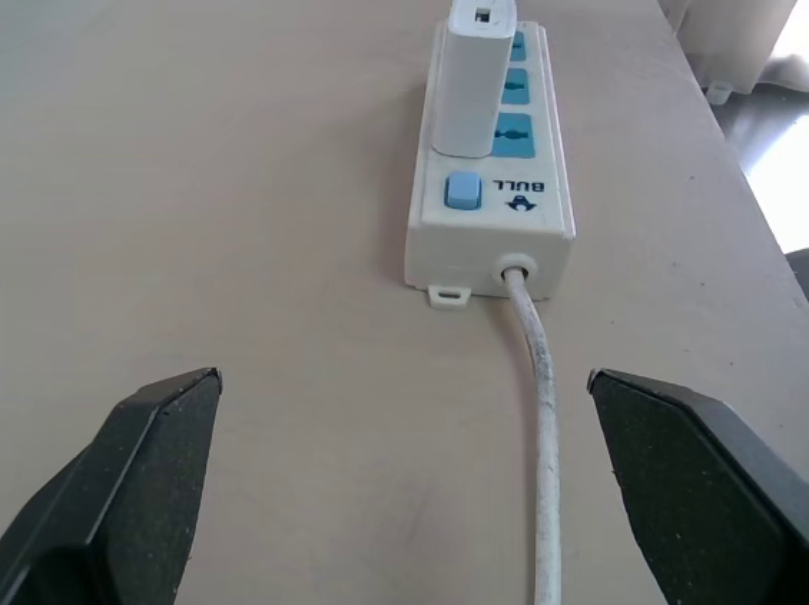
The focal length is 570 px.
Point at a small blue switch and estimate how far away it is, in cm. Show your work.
Position in the image: (463, 189)
Edges: (446, 190), (481, 190)
Size in pixels = 481 - 446 = 35 px
Physical size ≈ 1.2 cm
Distance = focal length * physical size / size in pixels = 570 * 1.2 / 35 = 19.5 cm
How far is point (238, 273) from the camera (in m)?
0.232
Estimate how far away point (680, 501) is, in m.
0.076
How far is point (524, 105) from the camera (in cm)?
23.4
